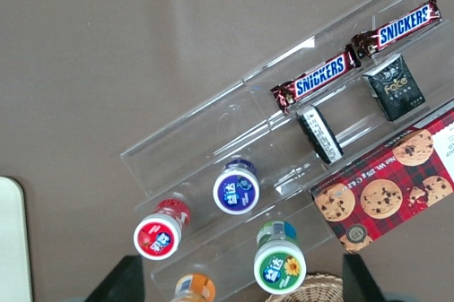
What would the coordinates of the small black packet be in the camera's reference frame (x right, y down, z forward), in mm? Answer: (164, -58, 460)
